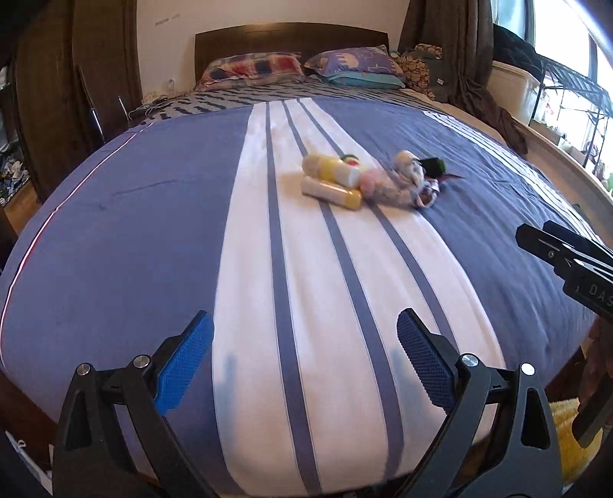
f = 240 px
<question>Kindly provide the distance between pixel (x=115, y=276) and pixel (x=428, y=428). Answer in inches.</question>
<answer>11.0 inches</answer>
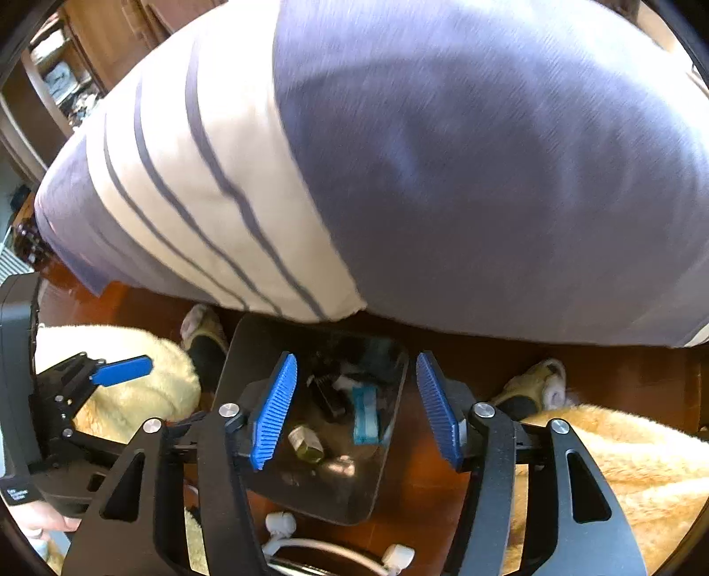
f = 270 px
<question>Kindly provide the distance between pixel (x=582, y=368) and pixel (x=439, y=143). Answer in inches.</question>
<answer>21.5 inches</answer>
